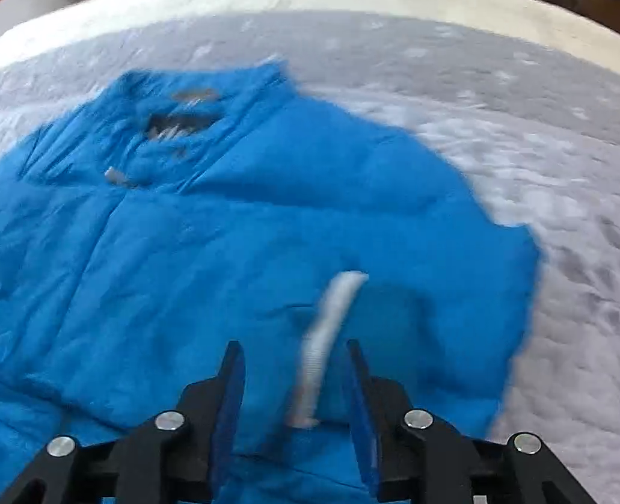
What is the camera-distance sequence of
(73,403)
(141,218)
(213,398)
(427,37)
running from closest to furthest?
(213,398) → (73,403) → (141,218) → (427,37)

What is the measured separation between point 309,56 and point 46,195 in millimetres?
261

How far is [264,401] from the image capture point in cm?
15.7

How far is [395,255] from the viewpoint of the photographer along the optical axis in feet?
0.635

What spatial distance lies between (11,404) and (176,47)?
0.385 m

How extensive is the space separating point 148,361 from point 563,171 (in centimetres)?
32.1

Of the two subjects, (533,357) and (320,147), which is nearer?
(533,357)

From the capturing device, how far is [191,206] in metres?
0.223

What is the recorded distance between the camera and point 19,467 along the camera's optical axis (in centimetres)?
15.6

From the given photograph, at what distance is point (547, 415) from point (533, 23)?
0.460 m

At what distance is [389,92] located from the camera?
286 millimetres

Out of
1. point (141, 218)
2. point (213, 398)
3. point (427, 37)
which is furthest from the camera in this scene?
point (427, 37)

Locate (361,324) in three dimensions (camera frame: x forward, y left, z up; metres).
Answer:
(0.173, -0.024, -0.034)

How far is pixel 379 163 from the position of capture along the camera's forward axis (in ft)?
0.747

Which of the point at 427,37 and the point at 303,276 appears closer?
the point at 303,276

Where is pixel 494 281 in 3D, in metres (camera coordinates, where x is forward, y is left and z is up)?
(0.170, -0.093, -0.014)

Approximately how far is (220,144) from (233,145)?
1.1 cm

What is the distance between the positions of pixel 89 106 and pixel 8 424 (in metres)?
0.289

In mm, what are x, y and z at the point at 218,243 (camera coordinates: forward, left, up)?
(203, 51, 5)

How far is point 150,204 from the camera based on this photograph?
22.1 centimetres

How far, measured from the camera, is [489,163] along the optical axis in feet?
0.819

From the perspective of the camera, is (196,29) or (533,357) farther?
(196,29)

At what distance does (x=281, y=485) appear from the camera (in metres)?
0.151
